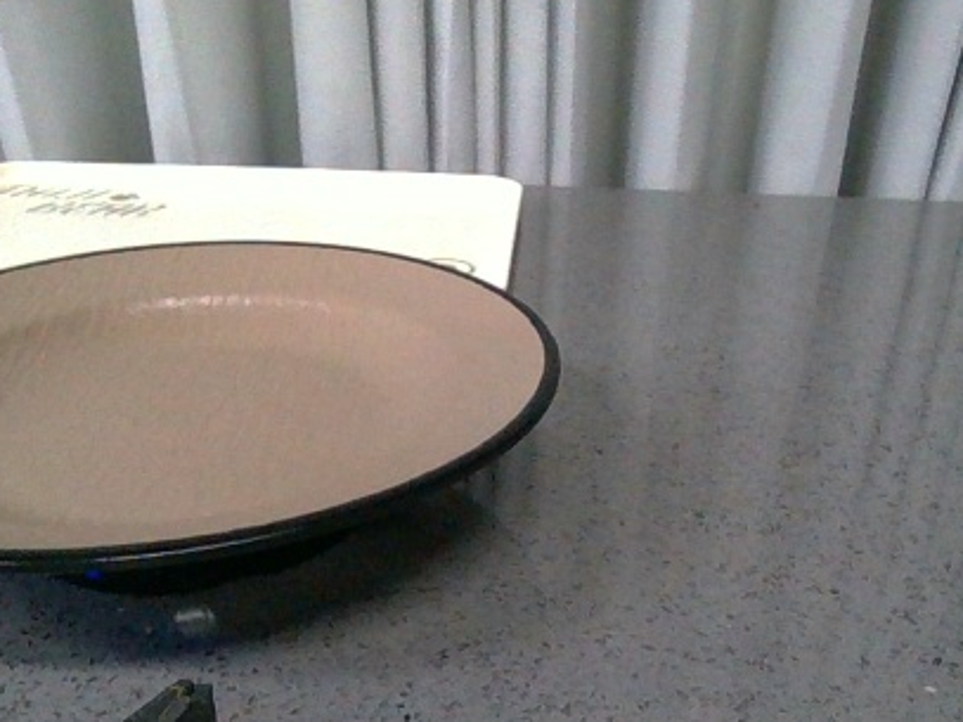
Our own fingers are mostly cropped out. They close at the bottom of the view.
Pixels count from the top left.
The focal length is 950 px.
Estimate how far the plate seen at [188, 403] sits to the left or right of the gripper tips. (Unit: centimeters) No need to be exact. Left by 11 centimeters
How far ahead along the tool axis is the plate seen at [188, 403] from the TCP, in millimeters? 208 millimeters
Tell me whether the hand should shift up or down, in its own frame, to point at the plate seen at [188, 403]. Down
